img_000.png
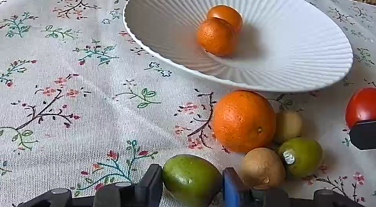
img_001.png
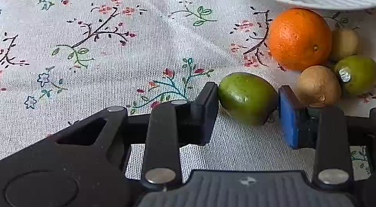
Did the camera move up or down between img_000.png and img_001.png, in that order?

down

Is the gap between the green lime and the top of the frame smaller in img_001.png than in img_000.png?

yes

